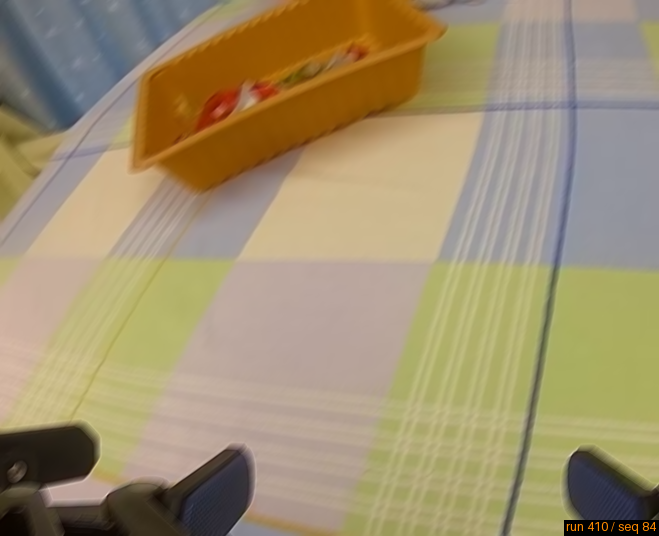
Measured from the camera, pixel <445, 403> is 267 millimetres away.
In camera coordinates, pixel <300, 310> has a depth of 346 millimetres.
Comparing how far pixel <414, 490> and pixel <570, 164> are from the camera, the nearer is pixel <414, 490>.
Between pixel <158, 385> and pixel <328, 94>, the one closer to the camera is pixel <158, 385>.
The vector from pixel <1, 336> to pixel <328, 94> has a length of 363 millimetres.
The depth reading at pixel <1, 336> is 455 millimetres.
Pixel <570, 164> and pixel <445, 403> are 201 millimetres apart.
